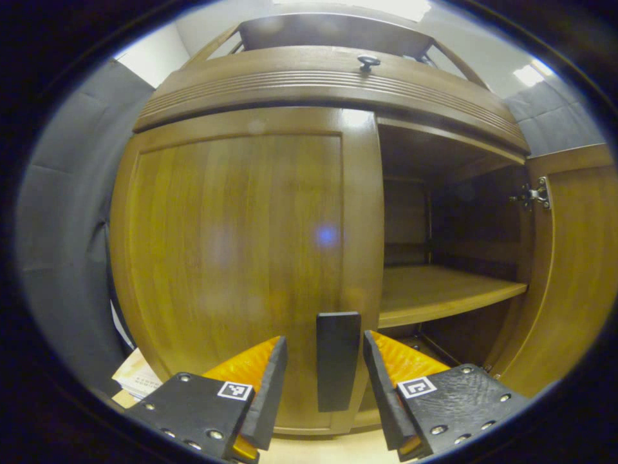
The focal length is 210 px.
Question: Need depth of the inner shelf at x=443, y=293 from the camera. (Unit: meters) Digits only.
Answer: 0.251

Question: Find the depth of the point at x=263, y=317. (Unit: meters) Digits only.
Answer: 0.168

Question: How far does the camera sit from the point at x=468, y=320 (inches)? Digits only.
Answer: 12.5

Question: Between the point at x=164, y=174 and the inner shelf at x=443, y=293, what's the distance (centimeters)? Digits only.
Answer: 40.3

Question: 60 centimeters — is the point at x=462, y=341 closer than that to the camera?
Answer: Yes.

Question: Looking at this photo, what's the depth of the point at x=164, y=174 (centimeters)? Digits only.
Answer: 16.4

